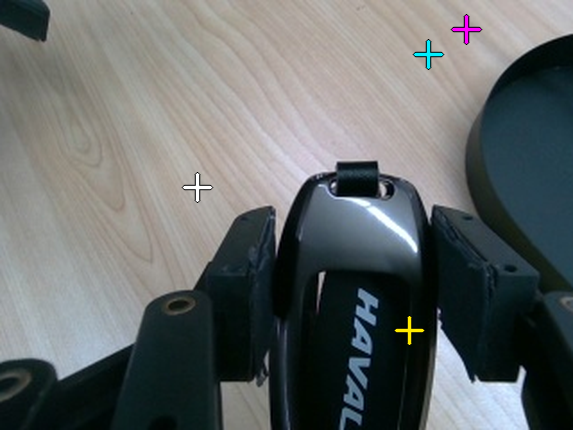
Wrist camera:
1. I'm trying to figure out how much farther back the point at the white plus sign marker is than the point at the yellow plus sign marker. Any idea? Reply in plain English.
Depth difference is 0.159 meters.
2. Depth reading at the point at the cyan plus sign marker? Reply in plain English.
I'd estimate 0.252 meters.
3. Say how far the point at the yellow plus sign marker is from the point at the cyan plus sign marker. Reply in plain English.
Estimated: 0.226 meters.
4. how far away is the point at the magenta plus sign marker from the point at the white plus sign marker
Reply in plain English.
0.209 meters
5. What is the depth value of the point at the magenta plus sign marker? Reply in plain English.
I'd estimate 0.255 meters.
